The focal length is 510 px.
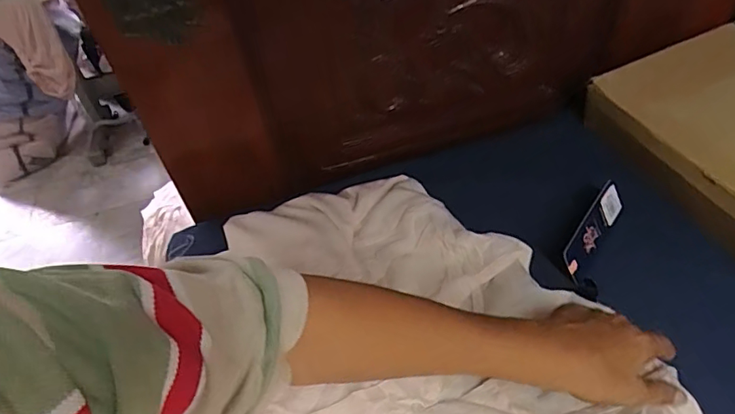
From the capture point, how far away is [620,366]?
0.358 m

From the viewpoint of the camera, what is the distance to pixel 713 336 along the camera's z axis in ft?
1.535

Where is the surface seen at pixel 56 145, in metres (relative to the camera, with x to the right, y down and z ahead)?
(-1.374, -0.271, 2.259)

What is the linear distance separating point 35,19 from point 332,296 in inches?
82.54

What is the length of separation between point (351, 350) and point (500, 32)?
0.470 metres

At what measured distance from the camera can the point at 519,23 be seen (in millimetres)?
627

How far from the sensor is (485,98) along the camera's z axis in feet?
2.204

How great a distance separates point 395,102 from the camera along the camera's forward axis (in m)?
0.649

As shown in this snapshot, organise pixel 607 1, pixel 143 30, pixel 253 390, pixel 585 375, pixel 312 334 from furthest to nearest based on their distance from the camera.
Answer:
pixel 607 1 → pixel 143 30 → pixel 585 375 → pixel 312 334 → pixel 253 390

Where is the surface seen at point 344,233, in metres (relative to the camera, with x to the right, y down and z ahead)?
(-0.025, 0.028, 0.546)

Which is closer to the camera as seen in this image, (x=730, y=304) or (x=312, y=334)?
(x=312, y=334)

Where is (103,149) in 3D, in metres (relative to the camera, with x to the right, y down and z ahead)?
(-1.226, -0.269, 2.371)

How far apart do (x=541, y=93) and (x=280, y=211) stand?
375 mm

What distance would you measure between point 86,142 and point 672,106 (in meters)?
2.514

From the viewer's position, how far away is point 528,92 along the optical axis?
0.675 meters

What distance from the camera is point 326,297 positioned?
1.031ft

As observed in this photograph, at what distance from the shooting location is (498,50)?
64.0 centimetres

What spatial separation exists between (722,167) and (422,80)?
33.3 centimetres

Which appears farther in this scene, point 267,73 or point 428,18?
point 267,73

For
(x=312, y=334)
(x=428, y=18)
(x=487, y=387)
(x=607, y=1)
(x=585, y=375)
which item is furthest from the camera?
(x=607, y=1)

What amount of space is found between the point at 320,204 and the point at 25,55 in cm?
193.0

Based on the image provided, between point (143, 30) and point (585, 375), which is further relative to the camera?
point (143, 30)

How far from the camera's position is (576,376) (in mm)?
342
